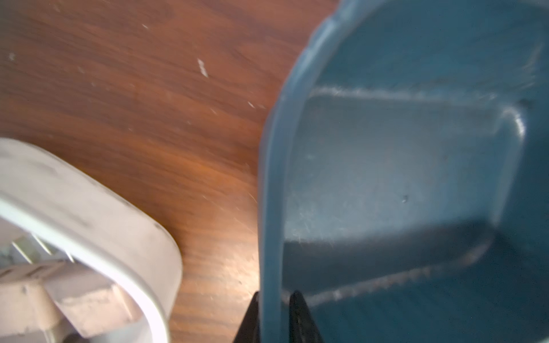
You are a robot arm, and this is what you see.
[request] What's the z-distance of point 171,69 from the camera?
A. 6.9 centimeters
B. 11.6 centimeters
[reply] B
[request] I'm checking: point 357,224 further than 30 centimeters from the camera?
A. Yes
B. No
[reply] B
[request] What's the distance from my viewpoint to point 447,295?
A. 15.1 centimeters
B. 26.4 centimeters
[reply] A
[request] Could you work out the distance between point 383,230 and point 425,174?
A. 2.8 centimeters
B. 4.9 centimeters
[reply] B
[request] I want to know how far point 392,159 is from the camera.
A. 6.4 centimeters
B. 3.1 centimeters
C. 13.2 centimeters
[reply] C
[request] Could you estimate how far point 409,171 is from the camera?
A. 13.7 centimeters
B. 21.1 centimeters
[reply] A
